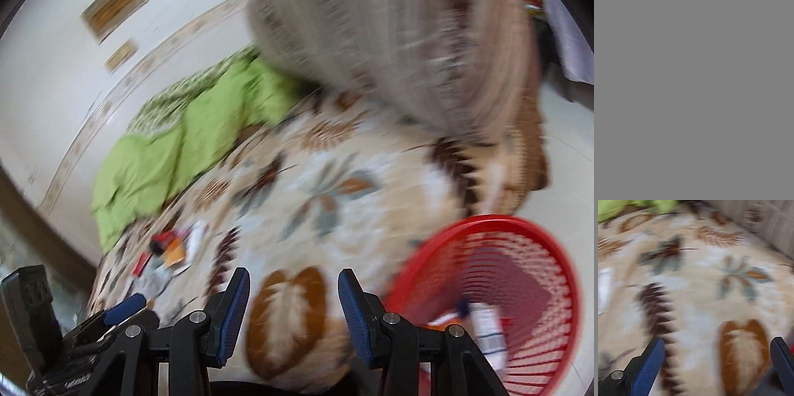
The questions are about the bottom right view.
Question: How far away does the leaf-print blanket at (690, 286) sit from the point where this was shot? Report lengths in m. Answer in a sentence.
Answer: The leaf-print blanket at (690, 286) is at a depth of 0.327 meters.

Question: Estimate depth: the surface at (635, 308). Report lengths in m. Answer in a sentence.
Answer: The z-distance from the camera to the surface at (635, 308) is 0.279 meters.

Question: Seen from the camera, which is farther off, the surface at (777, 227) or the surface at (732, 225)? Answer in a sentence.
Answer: In this photo, of the surface at (777, 227) and the surface at (732, 225), the more distant one is the surface at (732, 225).

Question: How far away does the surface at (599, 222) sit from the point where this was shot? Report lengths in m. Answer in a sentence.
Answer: From where the picture was taken, the surface at (599, 222) is about 0.521 meters away.

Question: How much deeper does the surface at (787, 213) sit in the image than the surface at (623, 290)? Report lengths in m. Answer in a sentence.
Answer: Relative to the surface at (623, 290), the surface at (787, 213) is further back by 0.067 meters.

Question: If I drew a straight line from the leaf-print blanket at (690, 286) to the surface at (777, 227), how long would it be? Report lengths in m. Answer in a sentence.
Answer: From the leaf-print blanket at (690, 286) to the surface at (777, 227) it is 0.312 meters.

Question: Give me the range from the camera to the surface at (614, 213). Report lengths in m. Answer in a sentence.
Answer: The surface at (614, 213) appears at a camera distance of 0.545 meters.

